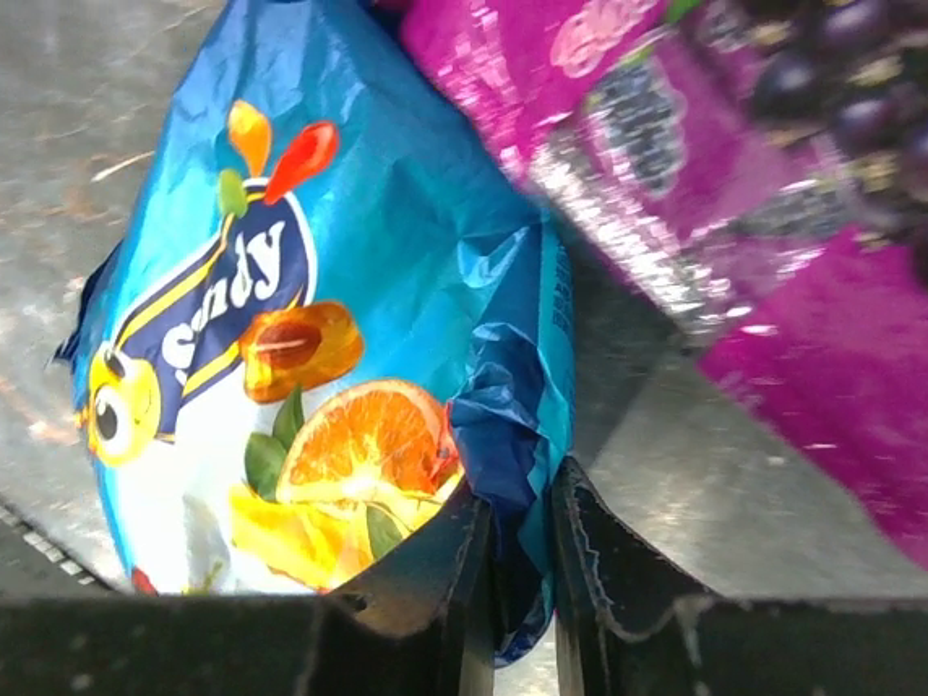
**Question:** Which way should the purple bag at (886, 242) slide to reach the nearer side edge of the photo, right or left?
**Answer:** right

**Question:** With the gripper at the image centre, which of its sides is more likely to bump the blue foil at (322, 357), right or left?
**Answer:** left

